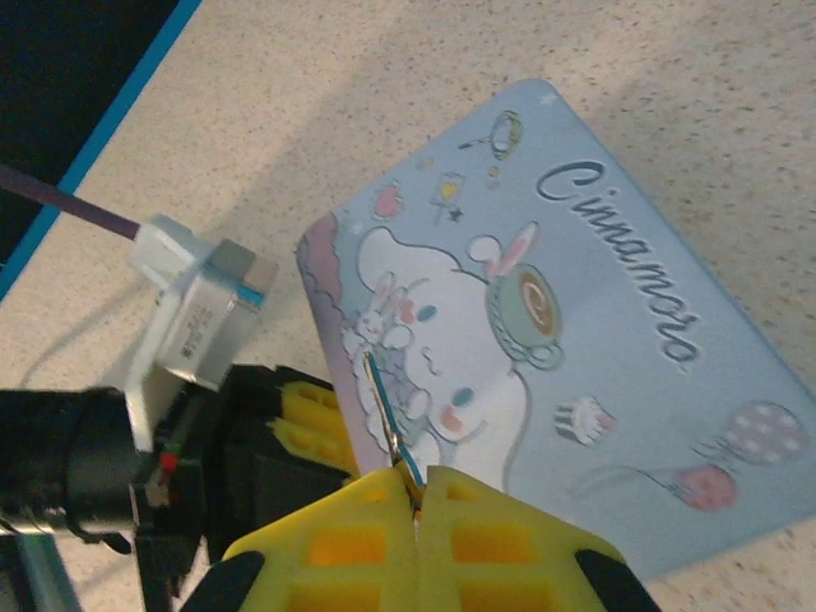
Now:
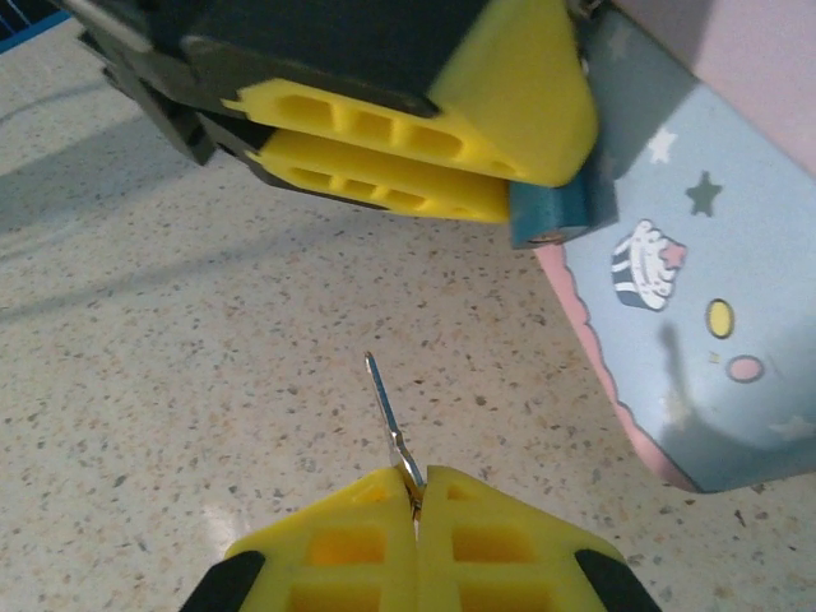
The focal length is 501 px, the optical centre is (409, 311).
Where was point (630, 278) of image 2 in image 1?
hidden
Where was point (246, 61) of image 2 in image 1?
moved
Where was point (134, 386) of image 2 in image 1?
out of view
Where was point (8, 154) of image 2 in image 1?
hidden
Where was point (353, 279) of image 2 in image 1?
hidden
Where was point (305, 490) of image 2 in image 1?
out of view
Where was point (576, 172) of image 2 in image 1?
hidden
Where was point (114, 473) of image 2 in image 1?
out of view
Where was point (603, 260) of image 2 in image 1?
hidden
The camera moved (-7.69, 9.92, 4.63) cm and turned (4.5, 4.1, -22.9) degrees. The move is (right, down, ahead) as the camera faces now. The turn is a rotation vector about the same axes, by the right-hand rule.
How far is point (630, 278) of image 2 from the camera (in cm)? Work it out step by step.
Match in image 1: hidden, so can't triangulate
Depth by eye ≈ 10.3 cm
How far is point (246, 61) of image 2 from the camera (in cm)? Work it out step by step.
Match in image 1: it moved, so can't triangulate
Depth by eye ≈ 7.5 cm
